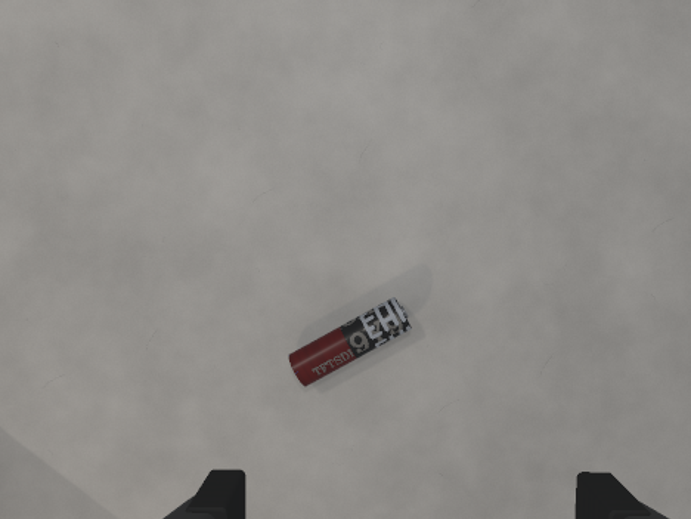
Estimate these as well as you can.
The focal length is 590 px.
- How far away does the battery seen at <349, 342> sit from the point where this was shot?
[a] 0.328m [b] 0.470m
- a
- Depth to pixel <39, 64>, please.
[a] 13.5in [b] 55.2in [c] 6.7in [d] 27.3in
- a
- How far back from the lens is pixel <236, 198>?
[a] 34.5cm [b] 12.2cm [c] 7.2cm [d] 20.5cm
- a
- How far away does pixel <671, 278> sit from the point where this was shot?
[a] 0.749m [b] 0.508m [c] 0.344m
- c
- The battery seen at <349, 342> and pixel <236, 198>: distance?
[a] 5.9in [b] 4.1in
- b
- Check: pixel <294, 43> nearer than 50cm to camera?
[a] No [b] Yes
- b
